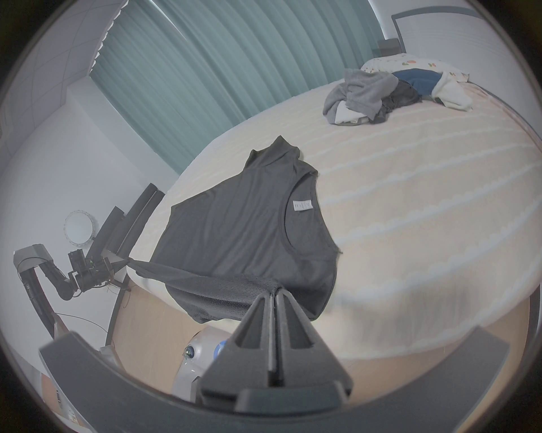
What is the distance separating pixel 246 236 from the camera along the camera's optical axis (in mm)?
271

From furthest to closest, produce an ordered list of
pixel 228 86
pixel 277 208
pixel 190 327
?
1. pixel 228 86
2. pixel 190 327
3. pixel 277 208

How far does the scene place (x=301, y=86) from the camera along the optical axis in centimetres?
112.1

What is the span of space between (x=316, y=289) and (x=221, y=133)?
6.598 ft

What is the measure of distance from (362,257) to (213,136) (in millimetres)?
2090

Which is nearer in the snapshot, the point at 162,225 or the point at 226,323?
the point at 226,323

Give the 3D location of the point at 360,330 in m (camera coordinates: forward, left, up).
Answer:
(0.118, -0.097, -0.124)

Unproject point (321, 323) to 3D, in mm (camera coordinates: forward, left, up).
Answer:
(140, -59, -123)

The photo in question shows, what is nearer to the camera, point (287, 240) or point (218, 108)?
point (287, 240)

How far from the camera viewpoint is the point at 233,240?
0.284 metres

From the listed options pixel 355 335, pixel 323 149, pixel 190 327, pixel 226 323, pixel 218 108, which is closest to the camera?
pixel 355 335

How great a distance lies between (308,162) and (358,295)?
286 mm

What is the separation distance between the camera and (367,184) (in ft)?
0.707

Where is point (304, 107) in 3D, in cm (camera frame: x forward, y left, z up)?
(63.8, -17.7, 56.5)

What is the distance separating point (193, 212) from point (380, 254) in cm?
51.2

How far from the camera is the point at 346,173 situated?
252 mm

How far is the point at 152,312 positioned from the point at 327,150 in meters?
1.689

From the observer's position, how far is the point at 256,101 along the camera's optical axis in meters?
1.301

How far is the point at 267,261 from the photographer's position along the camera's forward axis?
218mm

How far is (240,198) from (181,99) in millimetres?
1937

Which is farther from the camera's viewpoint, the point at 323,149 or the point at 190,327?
the point at 190,327

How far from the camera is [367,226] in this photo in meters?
0.179

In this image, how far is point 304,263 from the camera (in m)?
0.189
